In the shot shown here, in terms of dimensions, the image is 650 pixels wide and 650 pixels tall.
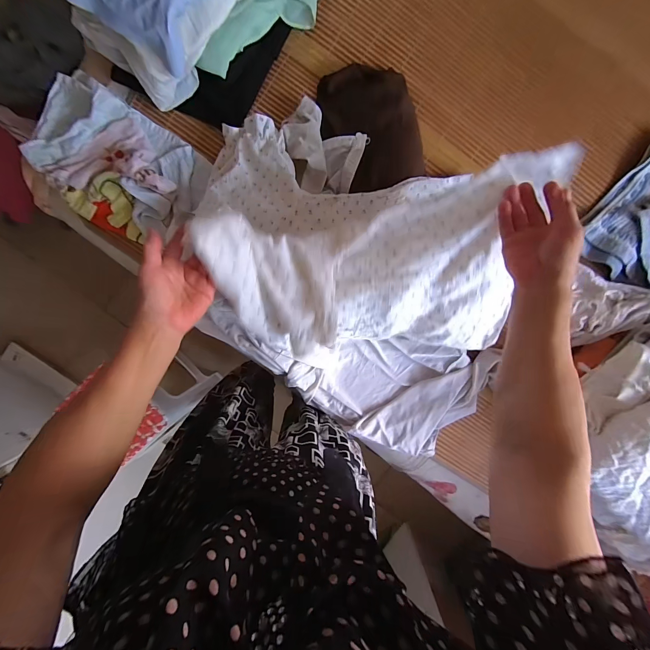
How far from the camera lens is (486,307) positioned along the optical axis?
46.6cm

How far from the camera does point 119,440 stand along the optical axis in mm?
284

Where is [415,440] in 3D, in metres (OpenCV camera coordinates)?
(0.175, 0.222, 0.575)

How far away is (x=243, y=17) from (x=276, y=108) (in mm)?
120

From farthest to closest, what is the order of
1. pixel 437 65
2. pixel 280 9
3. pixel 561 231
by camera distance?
pixel 437 65 > pixel 280 9 > pixel 561 231

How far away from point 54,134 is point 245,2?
0.393 metres

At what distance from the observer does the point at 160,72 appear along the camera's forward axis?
42.7cm

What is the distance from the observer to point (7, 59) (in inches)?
37.22

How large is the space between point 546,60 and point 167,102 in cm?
66.4

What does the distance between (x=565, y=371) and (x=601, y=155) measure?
0.501 meters

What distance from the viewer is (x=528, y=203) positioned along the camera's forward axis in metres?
0.390

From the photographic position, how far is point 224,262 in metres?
0.336

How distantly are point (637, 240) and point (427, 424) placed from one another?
505 mm

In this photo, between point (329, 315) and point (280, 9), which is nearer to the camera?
point (329, 315)

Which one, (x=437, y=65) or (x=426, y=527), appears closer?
(x=437, y=65)

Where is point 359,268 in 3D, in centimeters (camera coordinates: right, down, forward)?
(4.8, -7.8, 41.3)

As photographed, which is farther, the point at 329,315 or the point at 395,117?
the point at 395,117

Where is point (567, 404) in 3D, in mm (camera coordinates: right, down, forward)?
(223, 73, 274)

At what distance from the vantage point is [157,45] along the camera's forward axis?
0.387 meters

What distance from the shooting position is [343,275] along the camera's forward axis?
41.8 centimetres

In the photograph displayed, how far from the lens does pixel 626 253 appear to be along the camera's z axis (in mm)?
544

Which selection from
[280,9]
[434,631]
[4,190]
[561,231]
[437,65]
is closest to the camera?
[434,631]

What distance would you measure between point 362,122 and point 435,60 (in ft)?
0.580
